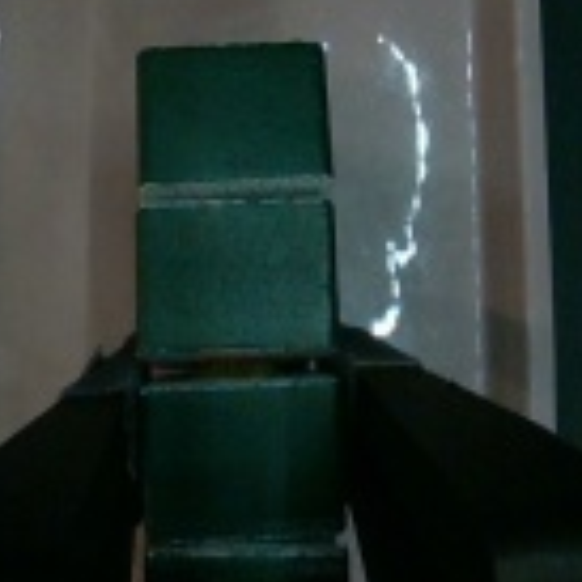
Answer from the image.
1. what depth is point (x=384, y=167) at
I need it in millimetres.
The camera sees point (x=384, y=167) at a depth of 176mm.
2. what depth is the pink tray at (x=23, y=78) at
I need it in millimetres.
The camera sees the pink tray at (x=23, y=78) at a depth of 168mm.
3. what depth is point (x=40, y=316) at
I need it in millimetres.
The camera sees point (x=40, y=316) at a depth of 161mm.
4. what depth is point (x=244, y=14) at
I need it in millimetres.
The camera sees point (x=244, y=14) at a depth of 176mm.
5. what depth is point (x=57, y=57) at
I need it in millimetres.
The camera sees point (x=57, y=57) at a depth of 170mm.
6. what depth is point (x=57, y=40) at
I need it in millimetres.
The camera sees point (x=57, y=40) at a depth of 170mm.
